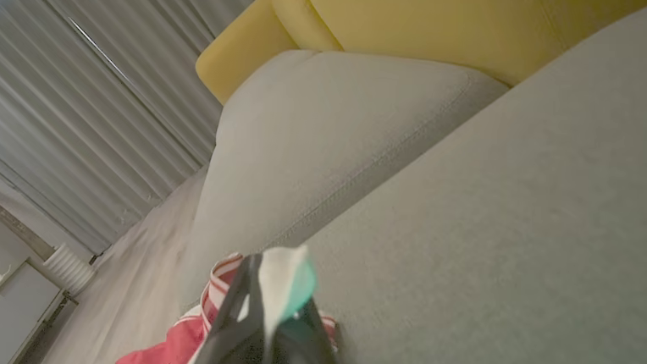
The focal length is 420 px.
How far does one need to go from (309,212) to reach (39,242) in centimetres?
333.2

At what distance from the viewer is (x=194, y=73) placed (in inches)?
136.05

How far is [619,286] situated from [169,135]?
3.710 m

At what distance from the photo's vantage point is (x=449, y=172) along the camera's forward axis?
0.335 metres

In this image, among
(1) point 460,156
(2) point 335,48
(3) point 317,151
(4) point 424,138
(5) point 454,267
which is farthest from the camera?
(2) point 335,48

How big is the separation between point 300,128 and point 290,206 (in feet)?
0.839

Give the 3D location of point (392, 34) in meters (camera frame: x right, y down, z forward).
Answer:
(0.133, -0.292, 0.901)

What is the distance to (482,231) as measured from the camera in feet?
0.821

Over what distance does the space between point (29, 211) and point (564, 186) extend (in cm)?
415.6

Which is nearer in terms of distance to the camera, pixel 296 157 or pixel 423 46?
pixel 296 157

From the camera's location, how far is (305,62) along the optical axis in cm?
149.1

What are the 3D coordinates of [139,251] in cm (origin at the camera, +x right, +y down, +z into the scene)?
(-127.2, 47.6, 272.2)

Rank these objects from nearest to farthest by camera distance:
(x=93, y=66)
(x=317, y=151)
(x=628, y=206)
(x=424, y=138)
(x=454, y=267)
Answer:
(x=628, y=206), (x=454, y=267), (x=424, y=138), (x=317, y=151), (x=93, y=66)

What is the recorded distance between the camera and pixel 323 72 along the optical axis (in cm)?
110.4

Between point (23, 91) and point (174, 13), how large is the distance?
4.646ft

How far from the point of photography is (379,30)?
3.171 feet

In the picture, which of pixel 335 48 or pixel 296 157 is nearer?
pixel 296 157

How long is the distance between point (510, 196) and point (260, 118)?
953 millimetres

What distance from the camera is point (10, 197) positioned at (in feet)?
10.889

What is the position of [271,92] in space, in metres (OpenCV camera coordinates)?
(-0.176, -0.295, 1.426)

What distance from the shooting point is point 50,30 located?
314.4cm

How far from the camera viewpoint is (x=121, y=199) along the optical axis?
11.967ft

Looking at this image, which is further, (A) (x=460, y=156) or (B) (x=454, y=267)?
(A) (x=460, y=156)
